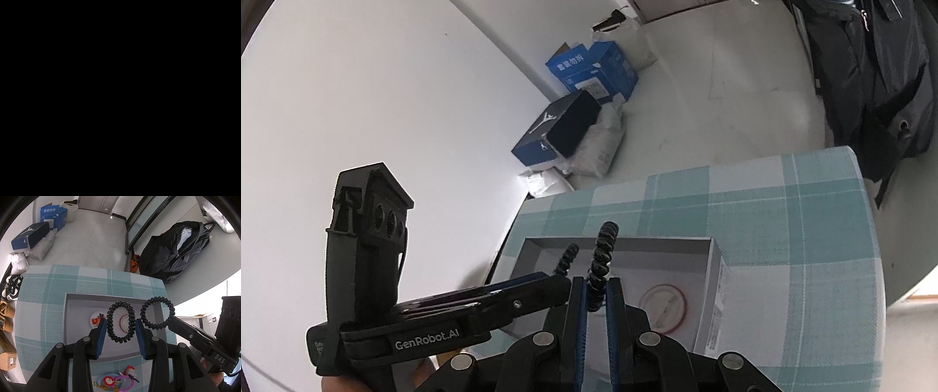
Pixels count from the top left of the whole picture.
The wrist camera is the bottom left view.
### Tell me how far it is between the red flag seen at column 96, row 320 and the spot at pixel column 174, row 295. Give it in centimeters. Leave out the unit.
45.0

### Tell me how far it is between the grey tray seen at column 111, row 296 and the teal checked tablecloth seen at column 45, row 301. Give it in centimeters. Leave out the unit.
13.8

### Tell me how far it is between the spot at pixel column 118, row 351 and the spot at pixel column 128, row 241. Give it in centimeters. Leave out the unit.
122.1

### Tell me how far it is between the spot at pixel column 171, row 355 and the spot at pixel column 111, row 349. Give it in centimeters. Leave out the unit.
13.3

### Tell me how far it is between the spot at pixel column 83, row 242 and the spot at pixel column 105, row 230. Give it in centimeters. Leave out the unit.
50.5

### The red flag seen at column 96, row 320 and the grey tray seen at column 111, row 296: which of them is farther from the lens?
red flag

